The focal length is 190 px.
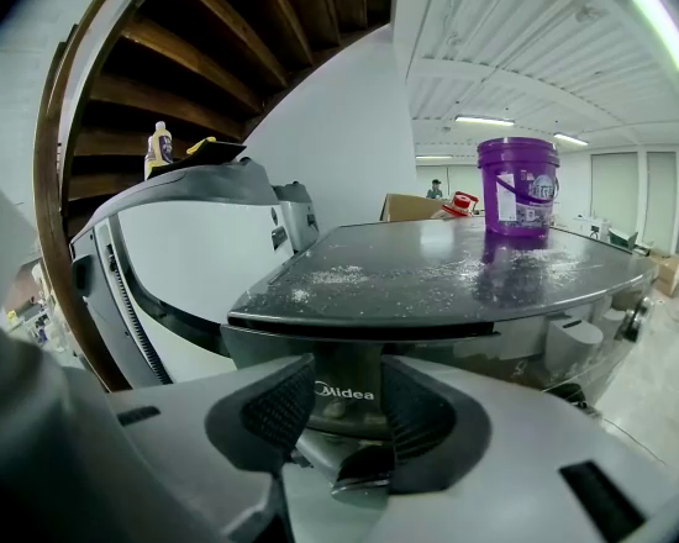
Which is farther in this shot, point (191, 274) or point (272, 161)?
point (272, 161)

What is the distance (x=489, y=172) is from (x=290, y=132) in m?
1.54

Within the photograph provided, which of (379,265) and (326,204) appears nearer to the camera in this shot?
(379,265)

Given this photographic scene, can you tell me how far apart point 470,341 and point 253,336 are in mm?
157

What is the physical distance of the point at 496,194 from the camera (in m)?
0.26

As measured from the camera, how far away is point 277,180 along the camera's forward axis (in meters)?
1.40

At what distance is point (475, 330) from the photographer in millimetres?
107

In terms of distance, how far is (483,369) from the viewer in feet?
0.34

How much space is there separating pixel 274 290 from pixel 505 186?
393 millimetres

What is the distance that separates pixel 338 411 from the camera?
131 millimetres

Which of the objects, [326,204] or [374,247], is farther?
[326,204]

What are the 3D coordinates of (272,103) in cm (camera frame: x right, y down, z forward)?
(-57.1, -139.1, 118.2)

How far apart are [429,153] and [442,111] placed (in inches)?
62.64

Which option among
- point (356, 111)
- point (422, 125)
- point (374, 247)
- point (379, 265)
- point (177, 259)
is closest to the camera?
point (379, 265)

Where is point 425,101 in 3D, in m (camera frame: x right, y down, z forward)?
(1.495, -3.023, 2.416)

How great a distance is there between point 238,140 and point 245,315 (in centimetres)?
177.2

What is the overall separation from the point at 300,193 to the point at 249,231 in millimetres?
836

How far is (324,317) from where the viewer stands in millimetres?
130

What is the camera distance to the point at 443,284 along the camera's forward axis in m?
0.14

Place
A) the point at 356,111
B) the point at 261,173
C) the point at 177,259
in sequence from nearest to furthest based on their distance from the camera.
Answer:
the point at 177,259
the point at 261,173
the point at 356,111

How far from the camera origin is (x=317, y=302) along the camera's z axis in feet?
0.47

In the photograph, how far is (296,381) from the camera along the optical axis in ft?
0.31

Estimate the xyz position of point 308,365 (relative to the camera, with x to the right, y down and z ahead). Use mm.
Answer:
(-19, 56, 103)
